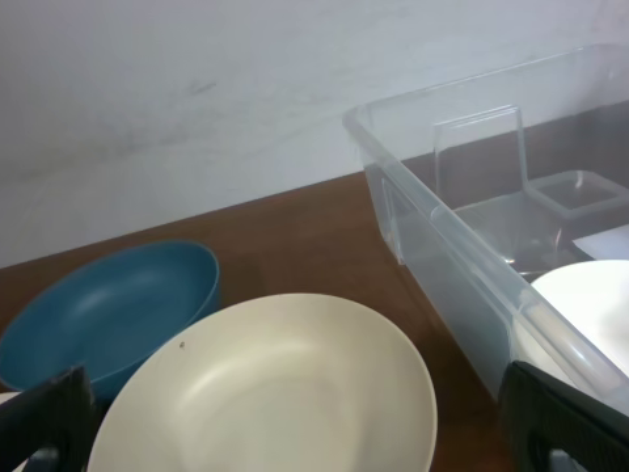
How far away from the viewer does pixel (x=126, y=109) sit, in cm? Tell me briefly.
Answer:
Relative to the camera, pixel (x=126, y=109) sits at a depth of 54.1 centimeters.
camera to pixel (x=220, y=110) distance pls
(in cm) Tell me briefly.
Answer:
The estimated depth of pixel (x=220, y=110) from the camera is 56.2 centimeters.
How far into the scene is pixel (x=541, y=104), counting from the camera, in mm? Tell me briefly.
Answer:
Pixel (x=541, y=104) sits 445 millimeters from the camera.
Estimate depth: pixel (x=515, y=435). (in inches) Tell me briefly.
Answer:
From the lens, pixel (x=515, y=435) is about 3.6 inches away.
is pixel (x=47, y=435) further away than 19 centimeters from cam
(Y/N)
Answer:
N.
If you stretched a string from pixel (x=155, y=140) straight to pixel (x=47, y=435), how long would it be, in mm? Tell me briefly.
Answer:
The 3D distance between pixel (x=155, y=140) and pixel (x=47, y=435) comes to 542 millimeters.
